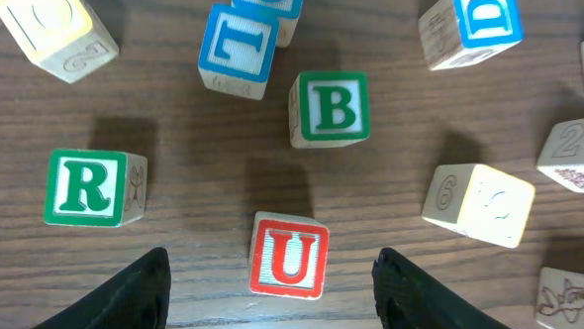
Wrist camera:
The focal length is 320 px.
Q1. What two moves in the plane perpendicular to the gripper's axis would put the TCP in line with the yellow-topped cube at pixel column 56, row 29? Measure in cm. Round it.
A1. 9 cm to the left / 6 cm up

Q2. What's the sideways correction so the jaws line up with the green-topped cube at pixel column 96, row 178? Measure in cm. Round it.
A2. 7 cm to the left

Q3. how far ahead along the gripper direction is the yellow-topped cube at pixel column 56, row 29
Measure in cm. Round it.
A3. 7 cm

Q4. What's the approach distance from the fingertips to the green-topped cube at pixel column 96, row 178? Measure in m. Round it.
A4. 0.04 m

